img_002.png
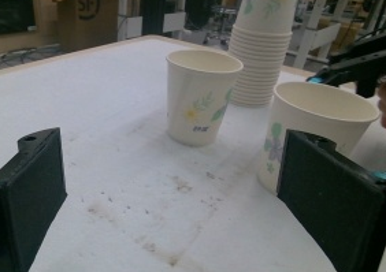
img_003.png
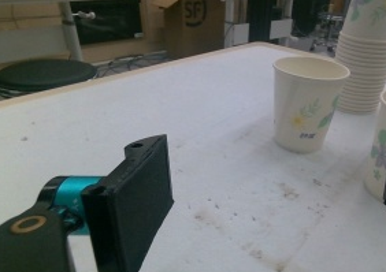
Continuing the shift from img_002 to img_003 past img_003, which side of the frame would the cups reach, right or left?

Right.

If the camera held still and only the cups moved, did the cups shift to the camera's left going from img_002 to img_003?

No.

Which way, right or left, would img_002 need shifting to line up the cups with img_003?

Right.

